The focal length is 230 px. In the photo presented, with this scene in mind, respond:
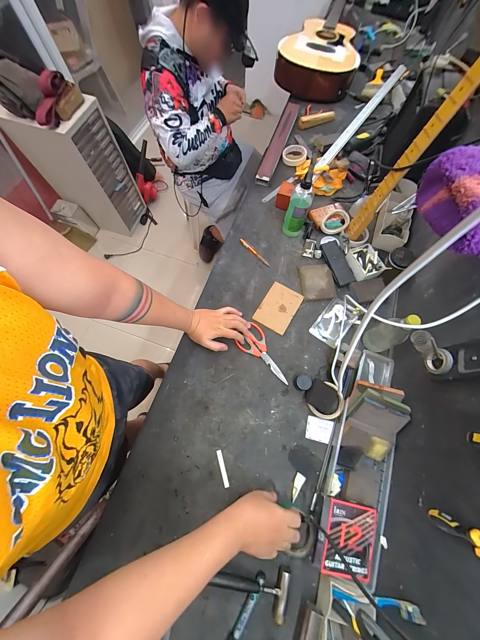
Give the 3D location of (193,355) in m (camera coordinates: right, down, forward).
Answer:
(-0.131, 0.101, 0.652)

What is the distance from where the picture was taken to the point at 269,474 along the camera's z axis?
1.824ft

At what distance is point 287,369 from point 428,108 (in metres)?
0.835

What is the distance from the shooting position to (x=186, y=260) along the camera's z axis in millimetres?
1682

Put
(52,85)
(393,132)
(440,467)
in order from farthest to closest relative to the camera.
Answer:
(52,85) > (393,132) > (440,467)

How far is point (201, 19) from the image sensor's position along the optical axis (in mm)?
738

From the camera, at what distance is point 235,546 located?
0.392 m

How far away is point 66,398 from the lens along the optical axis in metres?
0.297

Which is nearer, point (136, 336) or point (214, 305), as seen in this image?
point (214, 305)

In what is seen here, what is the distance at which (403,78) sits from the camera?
1.020m

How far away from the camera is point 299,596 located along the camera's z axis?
0.491 metres

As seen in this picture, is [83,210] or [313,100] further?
[83,210]

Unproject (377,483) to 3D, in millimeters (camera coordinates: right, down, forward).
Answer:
(313, 373, 526)

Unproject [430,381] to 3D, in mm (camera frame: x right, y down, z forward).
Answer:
(401, 130, 485)

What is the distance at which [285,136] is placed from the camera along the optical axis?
920mm

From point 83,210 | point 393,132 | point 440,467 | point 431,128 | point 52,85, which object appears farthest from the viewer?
point 83,210

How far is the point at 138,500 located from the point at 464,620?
58.7 cm

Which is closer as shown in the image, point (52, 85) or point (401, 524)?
point (401, 524)

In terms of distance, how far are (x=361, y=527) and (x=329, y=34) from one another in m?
1.832

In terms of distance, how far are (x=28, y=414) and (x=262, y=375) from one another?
19.02 inches

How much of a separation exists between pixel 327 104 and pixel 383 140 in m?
0.319

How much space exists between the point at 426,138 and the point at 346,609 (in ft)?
3.341

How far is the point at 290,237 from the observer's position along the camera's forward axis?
0.800m
